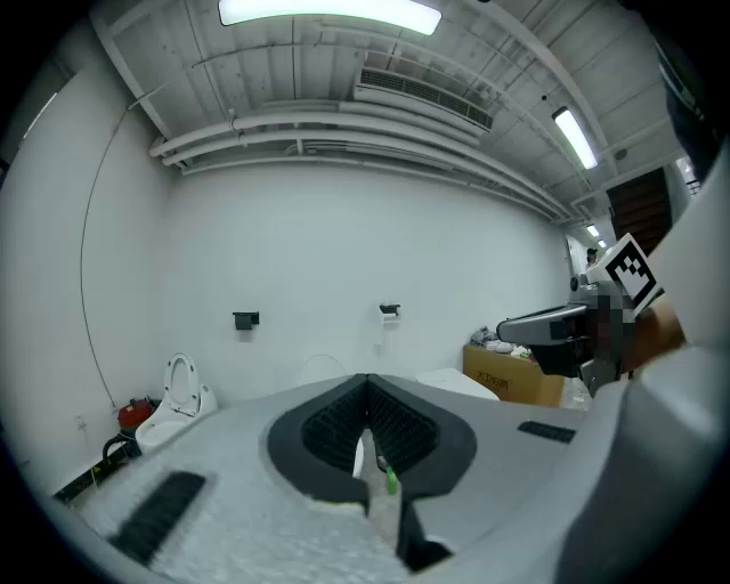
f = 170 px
How far back from the lens is the spot at pixel (395, 373) (cm)? Tell me briefly. Answer: Depth: 143cm.
How far does the camera sit from the spot at pixel (212, 322) (cm)? Tell me briefly. Answer: Estimated at 116cm.
What is the true 3D distance from the spot at pixel (265, 318) to the spot at pixel (228, 375) (cm)? Tell me briefly. Answer: Just about 62cm.
Distance from the spot at pixel (421, 185) to the spot at pixel (212, 322) (cm)? Tell me briefly. Answer: roughly 244cm
What's the range from the camera to the spot at pixel (302, 309) (cm)? Answer in a sentence. Answer: It's about 133cm away.
Quick one: the spot at pixel (421, 185) or the spot at pixel (265, 318), which is farther out from the camera? Answer in a sentence. Answer: It would be the spot at pixel (421, 185).
Less than 200cm from the camera: is that where the spot at pixel (228, 375) is? Answer: yes
